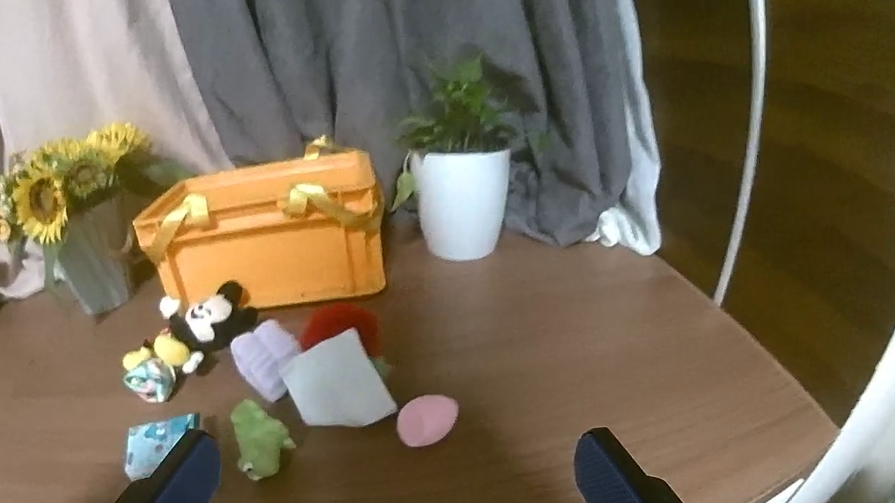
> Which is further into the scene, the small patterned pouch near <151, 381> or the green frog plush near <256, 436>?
the small patterned pouch
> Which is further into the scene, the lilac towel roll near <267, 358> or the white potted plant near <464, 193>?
the white potted plant
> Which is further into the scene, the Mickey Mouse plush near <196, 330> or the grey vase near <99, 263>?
the grey vase
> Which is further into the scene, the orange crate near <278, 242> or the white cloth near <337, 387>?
the orange crate
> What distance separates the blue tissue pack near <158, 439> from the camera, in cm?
30.4 cm
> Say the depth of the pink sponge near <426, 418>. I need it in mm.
320 mm
